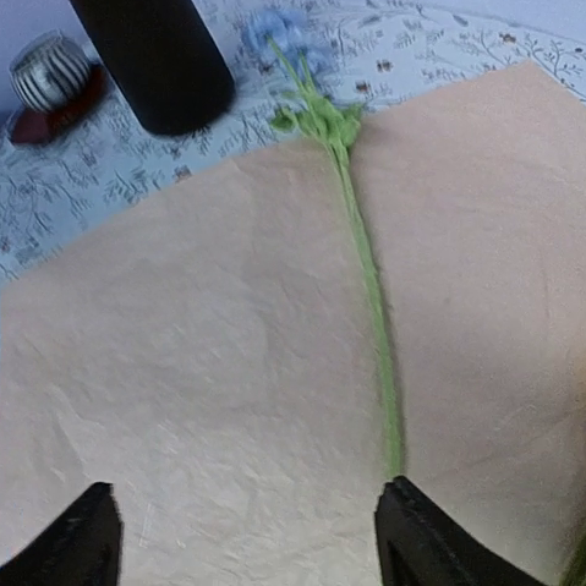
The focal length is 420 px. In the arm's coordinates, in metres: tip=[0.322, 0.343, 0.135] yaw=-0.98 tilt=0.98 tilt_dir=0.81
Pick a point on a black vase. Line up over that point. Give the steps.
Black vase: at (155, 47)
Where the gripper would land: (320, 499)
Error right in the picture ≈ -0.076 m
Error up in the picture ≈ 0.300 m
Picture right, in the arm's axes = (cos(yaw), sin(yaw)) = (cos(-0.98), sin(-0.98)) = (0.557, -0.830)
Picture up, in the arm's axes = (-sin(yaw), cos(yaw)) = (0.830, 0.557)
Move = error right × picture right + error up × picture up = -0.076 × (0.557, -0.830) + 0.300 × (0.830, 0.557) = (0.207, 0.230) m
New position = tip + move = (0.322, 0.343) + (0.207, 0.230) = (0.529, 0.573) m
Length of the move = √(0.207² + 0.230²) = 0.309 m
Already lined up (within 0.02 m)? 0.309 ≥ 0.02, so no
